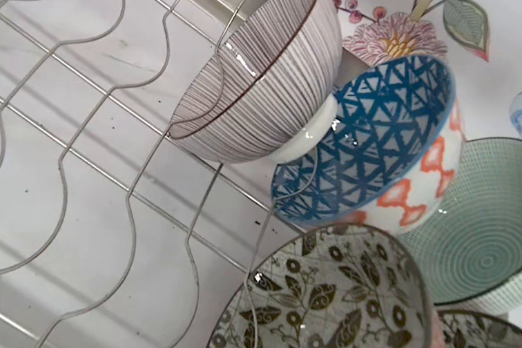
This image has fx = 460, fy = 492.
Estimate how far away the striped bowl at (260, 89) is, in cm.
21.3
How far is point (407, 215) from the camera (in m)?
0.226
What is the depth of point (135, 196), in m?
0.284
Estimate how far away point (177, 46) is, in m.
0.351
